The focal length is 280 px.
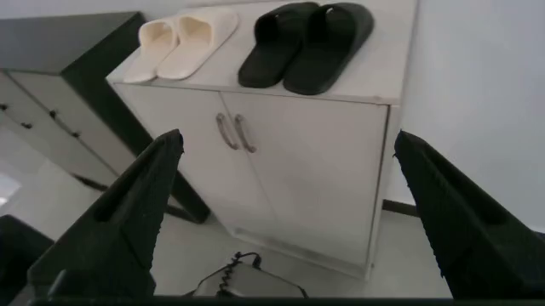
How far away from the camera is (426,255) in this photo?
901mm

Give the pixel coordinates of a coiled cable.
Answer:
[227, 277]

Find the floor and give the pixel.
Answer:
[170,246]
